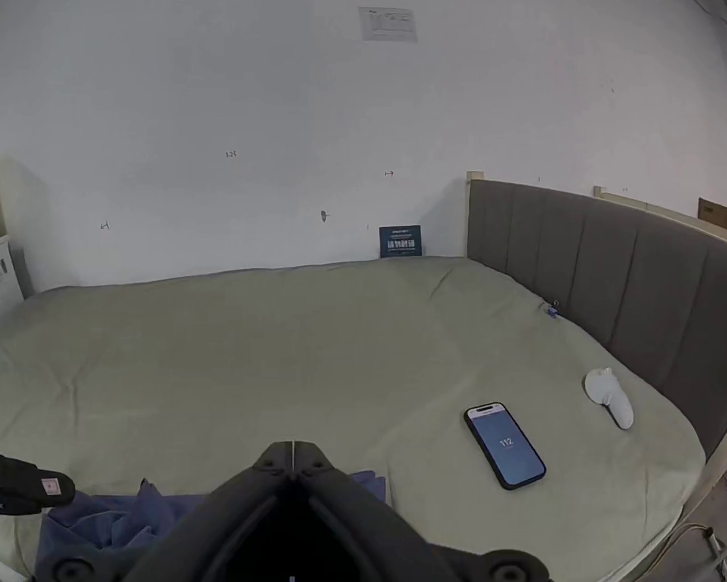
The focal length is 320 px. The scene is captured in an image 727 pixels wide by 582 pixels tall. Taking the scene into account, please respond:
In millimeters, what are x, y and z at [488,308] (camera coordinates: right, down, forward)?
(317, 42, 775)

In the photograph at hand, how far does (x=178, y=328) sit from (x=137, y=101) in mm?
1019

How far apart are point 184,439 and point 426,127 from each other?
131.4 centimetres

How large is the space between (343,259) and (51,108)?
1.595 metres

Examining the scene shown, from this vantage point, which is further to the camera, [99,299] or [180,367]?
[99,299]

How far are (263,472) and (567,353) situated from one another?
0.680 metres

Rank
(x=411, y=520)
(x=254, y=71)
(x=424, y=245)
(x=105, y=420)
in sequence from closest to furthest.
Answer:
(x=411, y=520) → (x=105, y=420) → (x=254, y=71) → (x=424, y=245)

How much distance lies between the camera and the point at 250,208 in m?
1.185

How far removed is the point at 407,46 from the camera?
1061 millimetres

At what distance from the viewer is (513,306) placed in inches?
30.24

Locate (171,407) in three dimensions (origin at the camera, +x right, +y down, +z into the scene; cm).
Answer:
(-32.0, 20.1, 44.6)

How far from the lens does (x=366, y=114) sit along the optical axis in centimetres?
114.0

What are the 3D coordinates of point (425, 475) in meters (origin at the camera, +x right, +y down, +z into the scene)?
(0.090, 0.234, 0.366)

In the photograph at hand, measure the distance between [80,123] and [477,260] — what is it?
1.791 metres

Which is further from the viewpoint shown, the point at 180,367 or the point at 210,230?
the point at 210,230

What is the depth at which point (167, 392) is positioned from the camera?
481 millimetres

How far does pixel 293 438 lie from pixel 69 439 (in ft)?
1.278

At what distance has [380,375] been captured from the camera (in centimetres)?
56.1

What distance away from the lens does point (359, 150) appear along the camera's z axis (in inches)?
46.68

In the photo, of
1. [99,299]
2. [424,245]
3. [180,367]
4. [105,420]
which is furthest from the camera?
[424,245]

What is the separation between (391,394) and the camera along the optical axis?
0.512 meters

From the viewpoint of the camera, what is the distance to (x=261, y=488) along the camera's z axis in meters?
0.073

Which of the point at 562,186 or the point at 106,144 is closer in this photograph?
the point at 106,144
